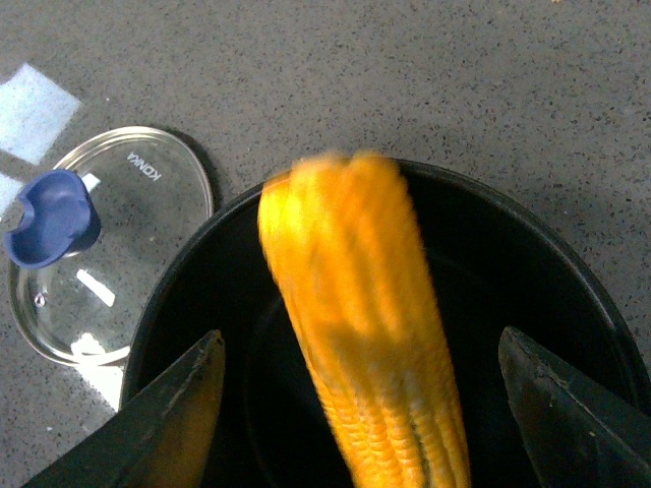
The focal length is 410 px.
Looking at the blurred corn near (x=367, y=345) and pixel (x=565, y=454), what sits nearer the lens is pixel (x=565, y=454).
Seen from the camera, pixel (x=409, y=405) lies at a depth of 5 in.
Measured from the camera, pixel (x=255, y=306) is 9 in away.
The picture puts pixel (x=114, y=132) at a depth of 12 in.
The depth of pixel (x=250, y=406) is 8 in.
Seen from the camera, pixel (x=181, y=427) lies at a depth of 3 in.
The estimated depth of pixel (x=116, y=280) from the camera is 11 in.
